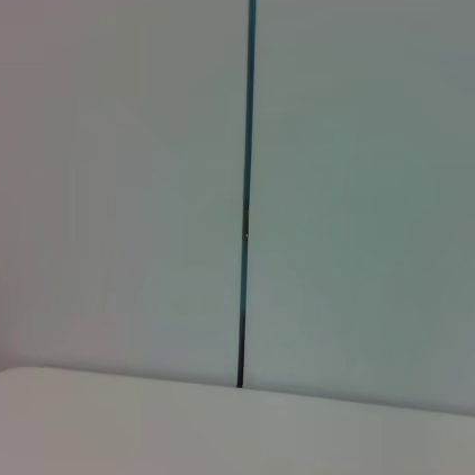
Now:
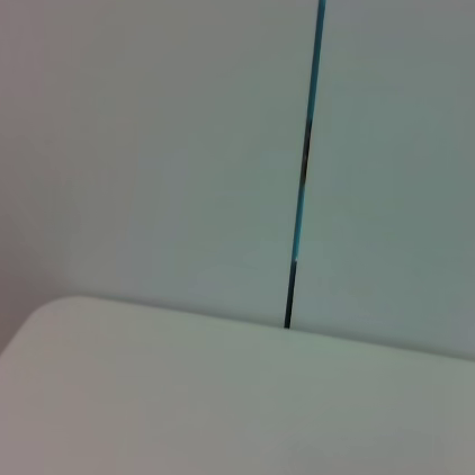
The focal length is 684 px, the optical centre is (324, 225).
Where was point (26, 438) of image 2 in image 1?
out of view
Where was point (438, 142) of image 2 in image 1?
[378, 191]
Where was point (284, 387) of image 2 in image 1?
[237, 450]
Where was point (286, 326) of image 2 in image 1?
[239, 386]
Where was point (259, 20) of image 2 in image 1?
[187, 80]
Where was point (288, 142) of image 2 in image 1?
[227, 199]
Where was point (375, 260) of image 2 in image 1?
[325, 311]
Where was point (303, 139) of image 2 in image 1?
[241, 194]
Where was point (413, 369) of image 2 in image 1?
[372, 420]
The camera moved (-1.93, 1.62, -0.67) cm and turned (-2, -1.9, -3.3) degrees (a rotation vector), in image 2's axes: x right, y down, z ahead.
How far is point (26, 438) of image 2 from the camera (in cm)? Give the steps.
In image 1: out of view, so can't triangulate
Depth by eye ≈ 34.9 cm
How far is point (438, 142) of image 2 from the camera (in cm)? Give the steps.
In image 1: (378, 191)
Lens distortion: small
Corrected for the turn = (378, 191) rotated by (2, 1.9, 3.3) degrees = (404, 171)
Shift in x = 404 - 438 = -34 px
Pixels from centre = 404 - 324 = 80 px
Depth = (focal length × move right - pixels from centre × move ahead) / shift = (684 × (-1.93) - 80 × (-0.67)) / (-34) = (-1320.12 - (-53.6)) / (-34) = -1266.52 / (-34) = 37.3 cm
